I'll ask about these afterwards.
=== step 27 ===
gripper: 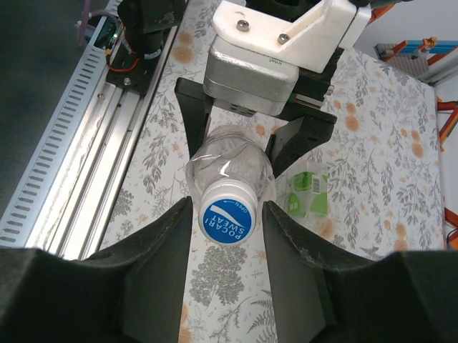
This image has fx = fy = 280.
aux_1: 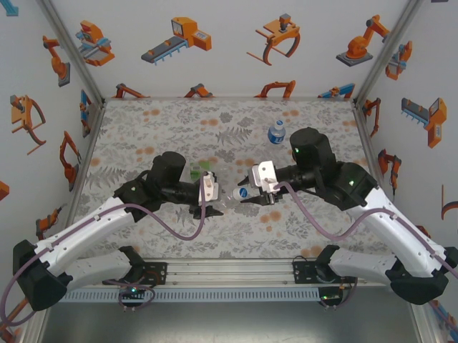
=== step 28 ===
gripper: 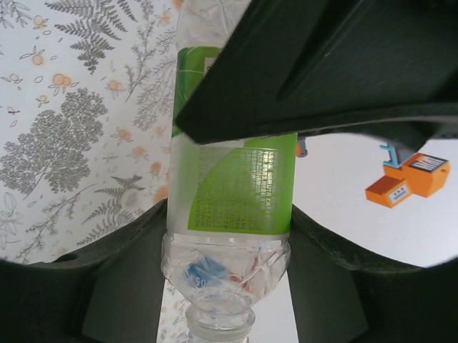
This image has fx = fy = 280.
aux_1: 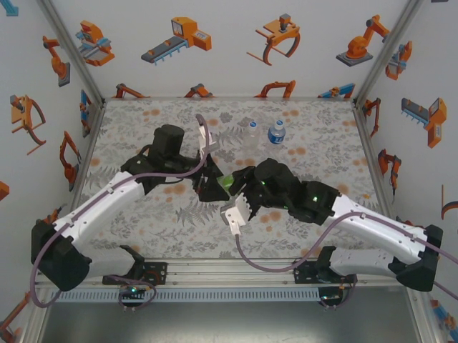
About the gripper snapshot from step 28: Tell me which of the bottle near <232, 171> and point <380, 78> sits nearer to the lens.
Point <380, 78>.
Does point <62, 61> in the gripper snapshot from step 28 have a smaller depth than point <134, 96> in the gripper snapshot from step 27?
Yes.
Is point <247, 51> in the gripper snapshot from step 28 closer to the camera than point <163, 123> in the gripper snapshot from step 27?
Yes.
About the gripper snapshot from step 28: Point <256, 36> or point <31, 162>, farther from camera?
Point <31, 162>.
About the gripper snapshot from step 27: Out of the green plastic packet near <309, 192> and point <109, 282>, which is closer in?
Point <109, 282>.
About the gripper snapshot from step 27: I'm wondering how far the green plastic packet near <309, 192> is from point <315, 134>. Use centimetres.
~32.0cm.
